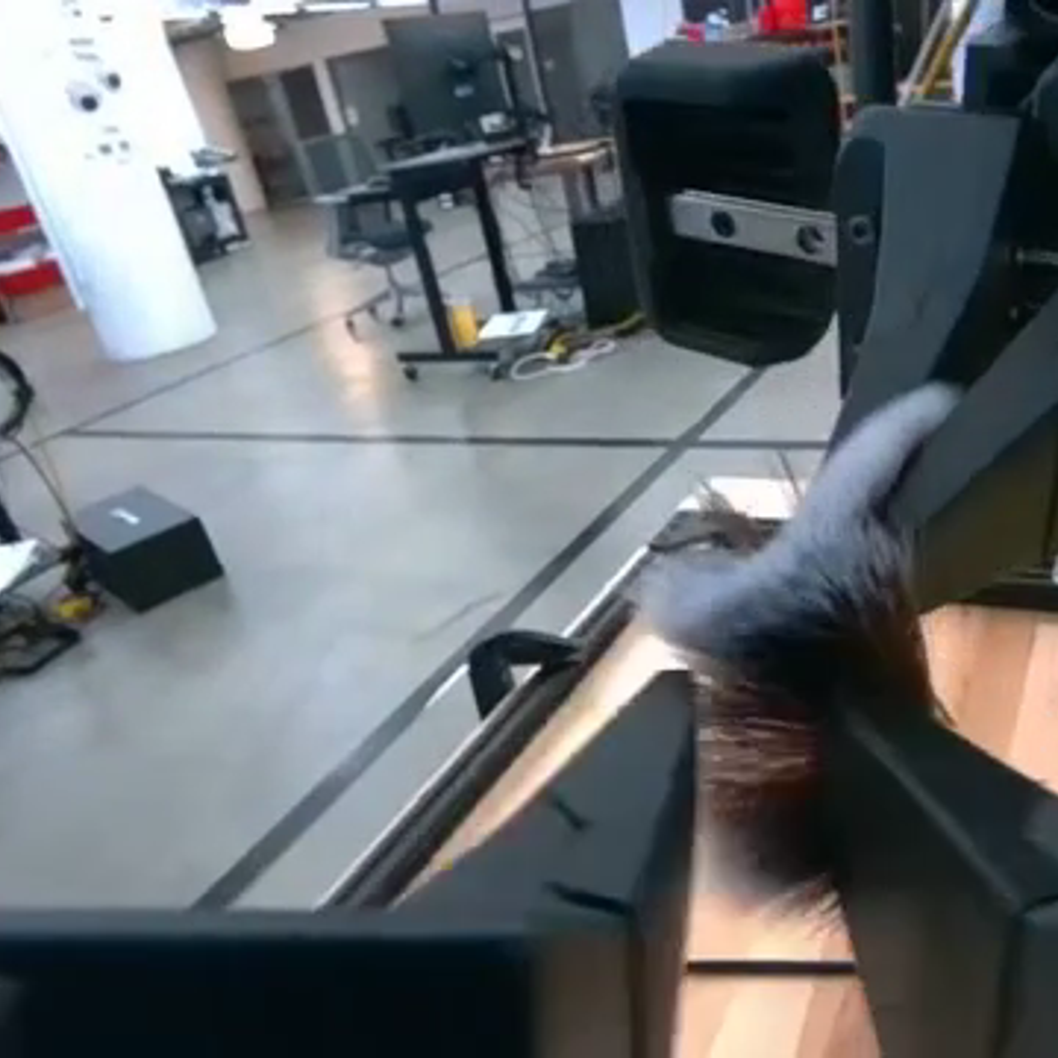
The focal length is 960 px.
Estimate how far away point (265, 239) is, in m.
6.59
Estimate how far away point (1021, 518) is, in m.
0.12
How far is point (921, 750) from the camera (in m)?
0.08
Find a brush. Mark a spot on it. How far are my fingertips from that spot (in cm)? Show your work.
Where the fingertips would meet: pixel (761, 704), depth ≈ 11.0 cm
Brush: pixel (786, 612), depth ≈ 10.1 cm
Ahead = object depth − fingertip depth = 10.1 − 11.0 = -0.9 cm
Right of the fingertips ≈ 0.2 cm
Down from the fingertips ≈ -1.1 cm
Total distance = √(ahead² + right² + down²) = √((-0.9)² + 0.2² + (-1.1)²) = 1.4 cm
